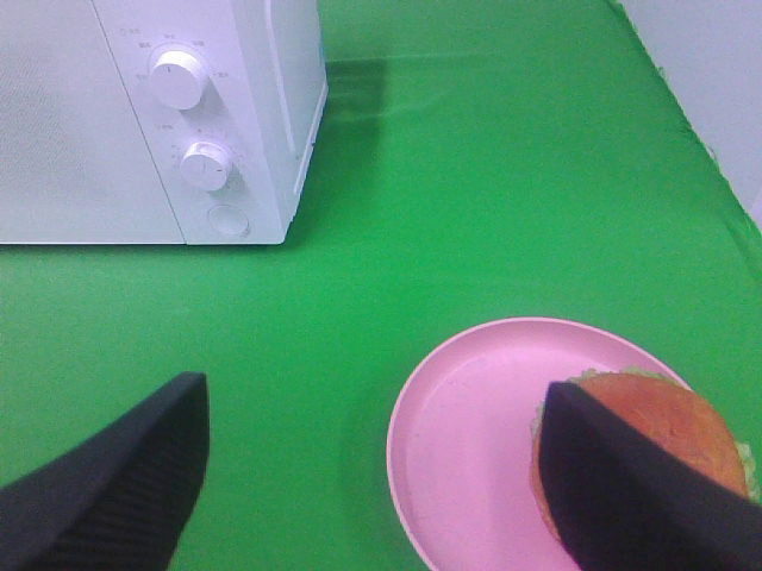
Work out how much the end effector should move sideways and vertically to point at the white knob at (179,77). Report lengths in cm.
left 13.4 cm, up 4.5 cm
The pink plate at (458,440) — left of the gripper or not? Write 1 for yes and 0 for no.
0
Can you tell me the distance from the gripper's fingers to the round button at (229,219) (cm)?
43.1 cm
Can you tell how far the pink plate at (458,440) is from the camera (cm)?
40.0 cm
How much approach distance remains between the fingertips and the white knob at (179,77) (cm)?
33.7 cm
